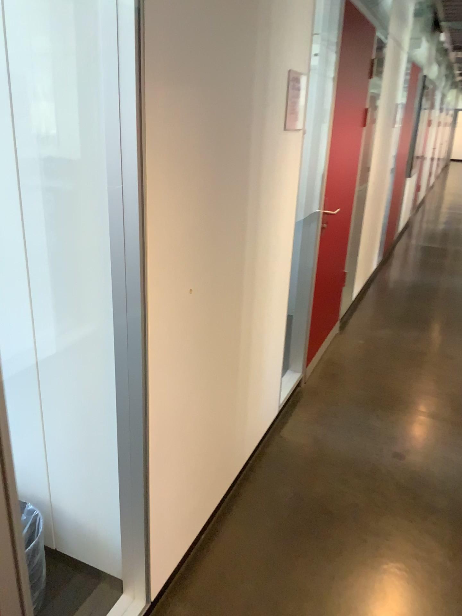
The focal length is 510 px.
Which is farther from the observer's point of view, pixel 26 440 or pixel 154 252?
pixel 26 440

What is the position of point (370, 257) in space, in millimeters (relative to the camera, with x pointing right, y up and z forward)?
(1262, 393, 4590)

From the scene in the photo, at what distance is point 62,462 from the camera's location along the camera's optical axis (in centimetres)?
166

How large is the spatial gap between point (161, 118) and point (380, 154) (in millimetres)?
2610

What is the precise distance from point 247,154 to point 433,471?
174cm

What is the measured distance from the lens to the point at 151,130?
1.15m

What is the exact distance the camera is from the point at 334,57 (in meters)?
2.80

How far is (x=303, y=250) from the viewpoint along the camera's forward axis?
2783 mm

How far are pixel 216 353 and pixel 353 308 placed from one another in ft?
9.33

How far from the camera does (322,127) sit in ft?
8.59

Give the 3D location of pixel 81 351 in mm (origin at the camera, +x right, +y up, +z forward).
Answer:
(-428, -145, 1476)

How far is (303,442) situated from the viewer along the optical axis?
8.48 feet

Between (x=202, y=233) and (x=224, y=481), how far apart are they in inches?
43.4

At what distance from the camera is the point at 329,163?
3.41 metres

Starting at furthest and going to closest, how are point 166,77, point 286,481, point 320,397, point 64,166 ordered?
1. point 320,397
2. point 286,481
3. point 64,166
4. point 166,77

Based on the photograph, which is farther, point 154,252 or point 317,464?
point 317,464

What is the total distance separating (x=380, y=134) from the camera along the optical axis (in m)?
3.35

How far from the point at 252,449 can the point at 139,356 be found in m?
1.34

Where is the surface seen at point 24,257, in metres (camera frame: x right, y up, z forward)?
(-0.59, 0.13, 1.47)

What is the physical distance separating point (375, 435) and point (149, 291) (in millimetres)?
1843

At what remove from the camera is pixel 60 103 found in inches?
49.4

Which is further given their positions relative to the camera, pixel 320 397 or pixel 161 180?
pixel 320 397

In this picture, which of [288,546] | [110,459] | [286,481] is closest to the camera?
[110,459]
